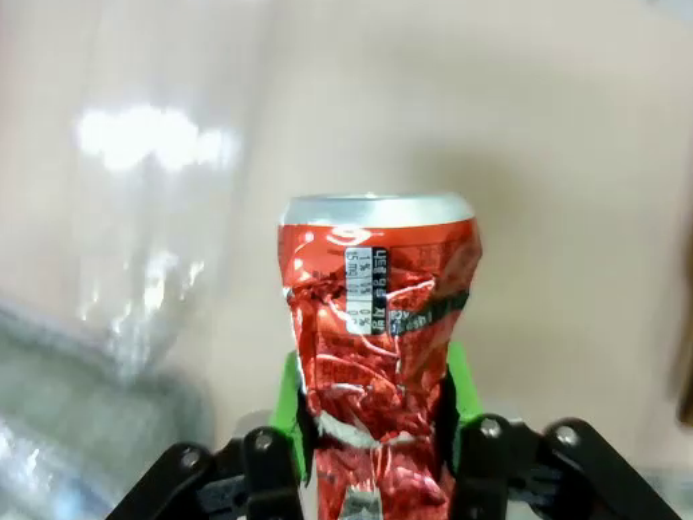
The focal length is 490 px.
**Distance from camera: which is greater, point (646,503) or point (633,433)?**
point (633,433)

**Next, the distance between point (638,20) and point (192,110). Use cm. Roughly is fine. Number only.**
25

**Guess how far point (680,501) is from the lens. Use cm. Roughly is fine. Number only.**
24

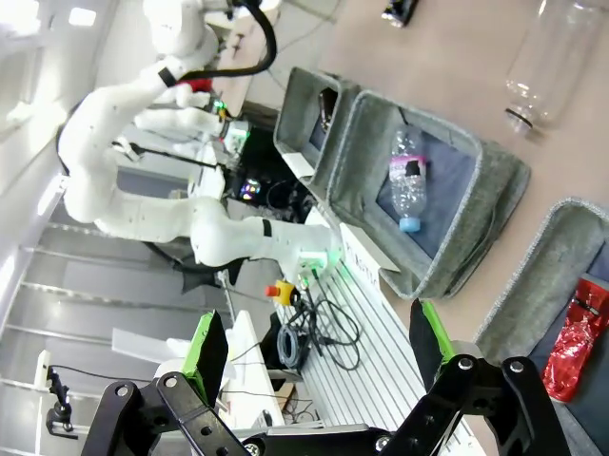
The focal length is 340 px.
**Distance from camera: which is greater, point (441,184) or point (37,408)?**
point (37,408)

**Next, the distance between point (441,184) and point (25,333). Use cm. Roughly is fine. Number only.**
355

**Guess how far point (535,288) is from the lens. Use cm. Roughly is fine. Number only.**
31

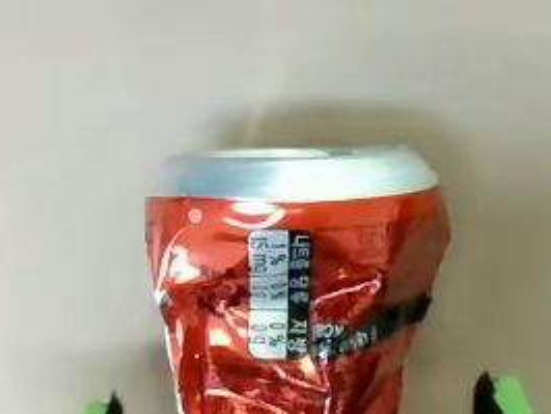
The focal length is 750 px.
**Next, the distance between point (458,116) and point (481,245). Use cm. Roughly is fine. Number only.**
3

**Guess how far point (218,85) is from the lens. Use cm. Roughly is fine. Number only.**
15

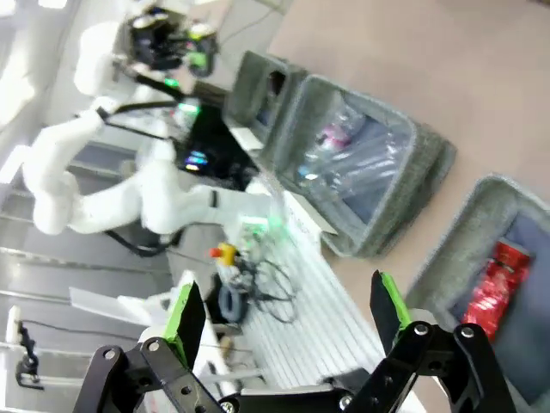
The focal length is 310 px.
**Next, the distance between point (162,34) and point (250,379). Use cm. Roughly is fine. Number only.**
98

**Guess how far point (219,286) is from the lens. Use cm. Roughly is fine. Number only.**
140

